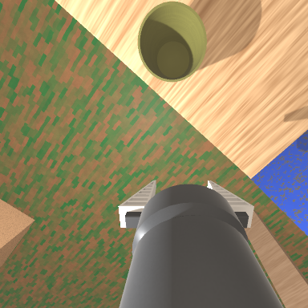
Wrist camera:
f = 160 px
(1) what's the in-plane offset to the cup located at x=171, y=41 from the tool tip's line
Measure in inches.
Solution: The end effector points straight at the cup located at x=171, y=41 after shifting 0 inches to the left and 7 inches up.
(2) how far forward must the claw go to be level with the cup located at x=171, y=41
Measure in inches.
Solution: The cup located at x=171, y=41 lies ahead of the gripper tips, along the gripper axis, by 6 inches.
